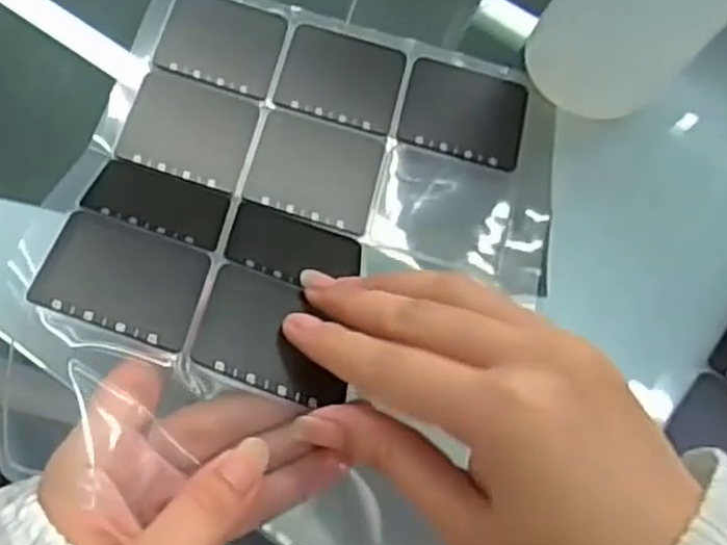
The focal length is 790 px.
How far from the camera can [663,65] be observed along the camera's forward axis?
38.3cm

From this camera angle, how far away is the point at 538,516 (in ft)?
0.76

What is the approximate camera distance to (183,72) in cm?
36.1

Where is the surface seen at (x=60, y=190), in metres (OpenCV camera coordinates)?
(-0.121, -0.032, 0.297)

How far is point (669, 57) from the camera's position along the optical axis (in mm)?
381

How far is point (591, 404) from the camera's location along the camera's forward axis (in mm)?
236

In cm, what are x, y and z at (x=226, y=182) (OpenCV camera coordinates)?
(-6.3, -3.9, 34.5)

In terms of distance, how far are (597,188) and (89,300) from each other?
309mm

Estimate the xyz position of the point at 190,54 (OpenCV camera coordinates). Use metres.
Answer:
(-0.084, -0.102, 0.366)

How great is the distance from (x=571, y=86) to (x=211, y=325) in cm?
21.7

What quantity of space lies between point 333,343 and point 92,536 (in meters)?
0.10

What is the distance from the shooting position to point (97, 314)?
25.5cm

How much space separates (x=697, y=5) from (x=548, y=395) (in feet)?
0.67

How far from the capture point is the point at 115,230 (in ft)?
0.93

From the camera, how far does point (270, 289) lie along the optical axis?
0.976 ft

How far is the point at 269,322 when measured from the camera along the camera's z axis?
287 millimetres
